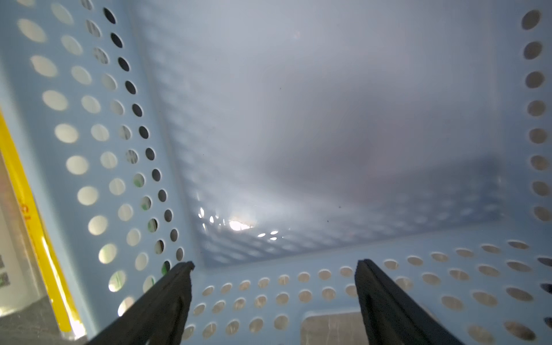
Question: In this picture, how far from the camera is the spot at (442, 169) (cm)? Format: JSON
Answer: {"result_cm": 13.7}

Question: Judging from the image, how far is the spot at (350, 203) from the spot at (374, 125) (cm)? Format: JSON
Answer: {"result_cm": 5.6}

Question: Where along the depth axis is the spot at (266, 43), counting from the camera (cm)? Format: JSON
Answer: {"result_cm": 13.8}

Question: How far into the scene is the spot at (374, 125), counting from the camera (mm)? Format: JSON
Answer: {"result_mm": 137}

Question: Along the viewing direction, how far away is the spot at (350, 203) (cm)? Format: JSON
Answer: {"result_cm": 14.8}

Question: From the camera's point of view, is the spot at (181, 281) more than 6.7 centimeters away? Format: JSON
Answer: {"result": true}

